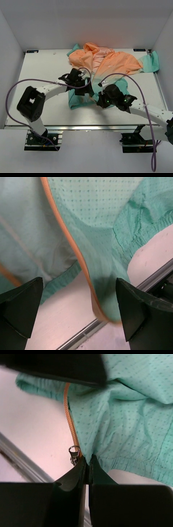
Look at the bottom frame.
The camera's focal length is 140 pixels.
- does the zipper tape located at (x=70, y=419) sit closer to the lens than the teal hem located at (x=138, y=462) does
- Yes
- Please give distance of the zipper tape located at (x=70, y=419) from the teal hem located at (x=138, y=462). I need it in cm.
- 12 cm
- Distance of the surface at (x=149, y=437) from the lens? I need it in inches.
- 8 in
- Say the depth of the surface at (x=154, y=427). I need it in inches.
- 8 in
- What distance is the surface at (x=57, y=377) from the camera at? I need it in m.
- 0.10 m
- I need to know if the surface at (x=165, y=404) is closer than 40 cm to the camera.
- Yes
